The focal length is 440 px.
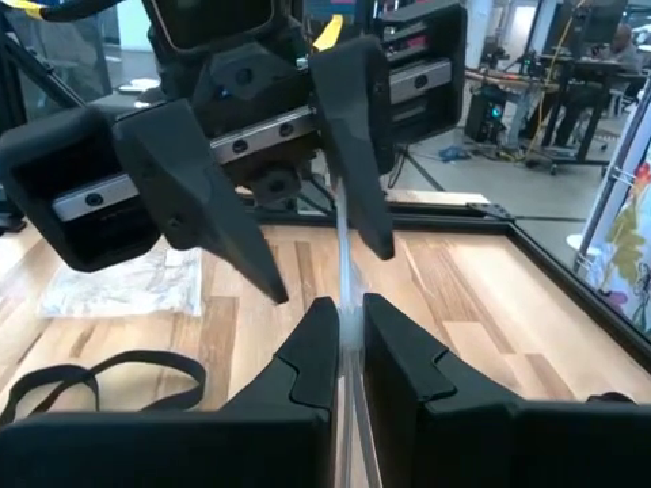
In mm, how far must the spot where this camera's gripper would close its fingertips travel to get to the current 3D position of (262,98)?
108

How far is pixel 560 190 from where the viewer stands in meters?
3.65

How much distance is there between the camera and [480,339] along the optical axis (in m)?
0.46

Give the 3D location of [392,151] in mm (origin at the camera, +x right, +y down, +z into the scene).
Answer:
(28, -39, 189)

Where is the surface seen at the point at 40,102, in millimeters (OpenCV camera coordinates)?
(-375, -186, 559)

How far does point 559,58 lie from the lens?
3.82 meters

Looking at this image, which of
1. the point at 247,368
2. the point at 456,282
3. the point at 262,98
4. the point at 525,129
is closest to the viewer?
the point at 262,98

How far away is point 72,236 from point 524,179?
4.10 metres

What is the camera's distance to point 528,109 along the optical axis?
414.4 centimetres

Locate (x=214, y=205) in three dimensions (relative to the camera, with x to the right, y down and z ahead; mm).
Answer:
(-34, -12, 136)

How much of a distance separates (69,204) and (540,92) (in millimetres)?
4564

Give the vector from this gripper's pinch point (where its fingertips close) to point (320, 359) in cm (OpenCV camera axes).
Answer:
(-0.6, 0.0, -3.8)

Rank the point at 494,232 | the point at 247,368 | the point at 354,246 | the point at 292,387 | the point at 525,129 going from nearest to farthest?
the point at 292,387, the point at 247,368, the point at 354,246, the point at 494,232, the point at 525,129

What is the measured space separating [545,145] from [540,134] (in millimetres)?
113

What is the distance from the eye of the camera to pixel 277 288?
12.1 cm

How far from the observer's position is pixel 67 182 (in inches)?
6.44

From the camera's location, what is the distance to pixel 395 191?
0.84m

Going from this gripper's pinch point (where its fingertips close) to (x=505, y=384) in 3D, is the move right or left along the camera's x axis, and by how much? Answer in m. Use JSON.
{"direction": "right", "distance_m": 0.158}

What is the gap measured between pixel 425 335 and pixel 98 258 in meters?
0.16

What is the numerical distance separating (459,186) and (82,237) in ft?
11.57

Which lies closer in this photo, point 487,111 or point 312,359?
point 312,359

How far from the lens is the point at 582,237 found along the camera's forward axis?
1.77 meters

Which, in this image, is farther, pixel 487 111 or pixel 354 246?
pixel 487 111

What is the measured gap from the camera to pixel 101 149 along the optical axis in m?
0.16

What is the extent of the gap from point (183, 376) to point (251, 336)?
77mm

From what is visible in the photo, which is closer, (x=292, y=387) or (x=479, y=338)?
(x=292, y=387)

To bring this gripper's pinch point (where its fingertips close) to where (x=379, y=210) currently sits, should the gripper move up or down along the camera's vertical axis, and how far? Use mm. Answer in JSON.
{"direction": "up", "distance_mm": 28}
